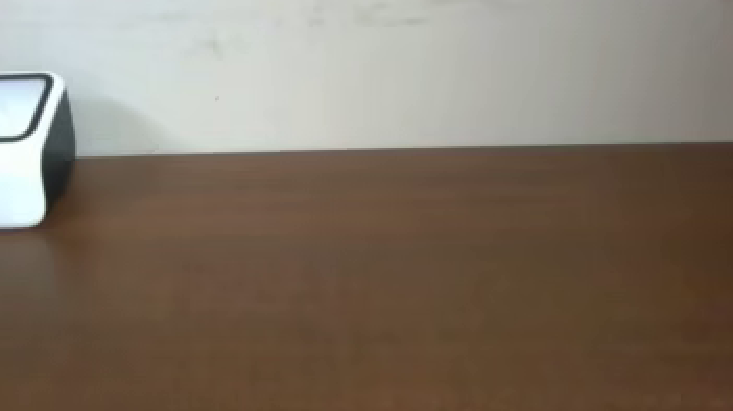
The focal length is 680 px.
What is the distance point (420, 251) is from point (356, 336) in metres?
0.11

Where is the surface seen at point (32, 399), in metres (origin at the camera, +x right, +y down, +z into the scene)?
(-0.176, 0.102, 0.332)

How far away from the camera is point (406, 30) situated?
1.943 ft

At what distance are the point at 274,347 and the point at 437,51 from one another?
1.079 feet

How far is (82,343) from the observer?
1.228ft

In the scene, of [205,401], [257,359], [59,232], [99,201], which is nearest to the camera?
[205,401]

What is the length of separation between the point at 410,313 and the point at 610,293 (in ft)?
0.42

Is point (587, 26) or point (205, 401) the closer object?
point (205, 401)

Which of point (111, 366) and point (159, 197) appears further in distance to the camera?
point (159, 197)

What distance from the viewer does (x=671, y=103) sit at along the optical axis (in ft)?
2.12

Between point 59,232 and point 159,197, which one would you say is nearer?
point 59,232

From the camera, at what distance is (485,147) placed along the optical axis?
0.65 metres

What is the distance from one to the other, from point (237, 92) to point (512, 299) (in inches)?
12.34

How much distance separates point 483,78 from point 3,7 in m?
0.42

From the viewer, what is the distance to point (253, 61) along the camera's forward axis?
59.2 centimetres

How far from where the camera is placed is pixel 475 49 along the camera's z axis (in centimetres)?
60.5

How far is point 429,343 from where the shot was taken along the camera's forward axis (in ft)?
1.27

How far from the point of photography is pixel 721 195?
1.855ft

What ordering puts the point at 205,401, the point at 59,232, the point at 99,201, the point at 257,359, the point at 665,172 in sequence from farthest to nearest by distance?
the point at 665,172 > the point at 99,201 > the point at 59,232 > the point at 257,359 > the point at 205,401

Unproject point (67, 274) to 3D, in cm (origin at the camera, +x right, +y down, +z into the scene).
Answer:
(-20.3, 4.7, 43.7)

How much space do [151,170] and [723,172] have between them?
0.49 m

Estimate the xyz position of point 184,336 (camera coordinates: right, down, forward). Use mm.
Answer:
(-107, 77, 384)

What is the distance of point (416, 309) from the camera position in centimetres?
41.6
